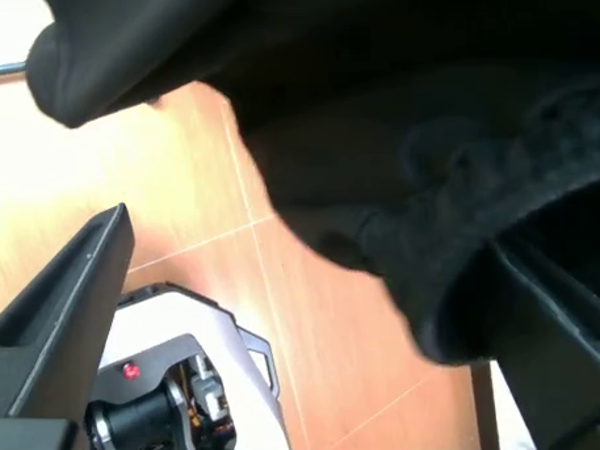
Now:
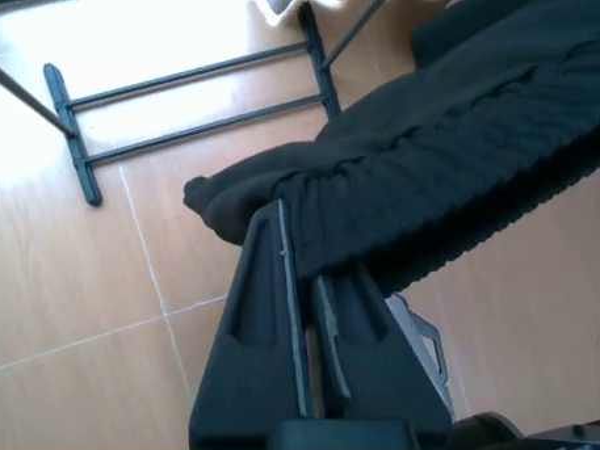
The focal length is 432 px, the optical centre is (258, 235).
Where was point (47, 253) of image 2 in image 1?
out of view
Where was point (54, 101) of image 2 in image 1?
out of view
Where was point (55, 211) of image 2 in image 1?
out of view
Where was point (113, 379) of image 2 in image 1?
out of view
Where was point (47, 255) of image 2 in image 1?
out of view
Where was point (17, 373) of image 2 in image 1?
out of view
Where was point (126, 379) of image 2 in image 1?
out of view
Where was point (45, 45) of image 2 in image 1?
out of view
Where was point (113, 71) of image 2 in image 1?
out of view
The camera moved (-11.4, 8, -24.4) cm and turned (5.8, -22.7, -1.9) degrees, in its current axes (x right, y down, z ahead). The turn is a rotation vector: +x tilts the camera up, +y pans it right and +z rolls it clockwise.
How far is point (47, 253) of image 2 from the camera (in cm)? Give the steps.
Same point in image 1: out of view, so can't triangulate
Depth: about 116.0 cm
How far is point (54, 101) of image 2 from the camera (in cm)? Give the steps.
Same point in image 1: out of view, so can't triangulate
Depth: about 114.2 cm
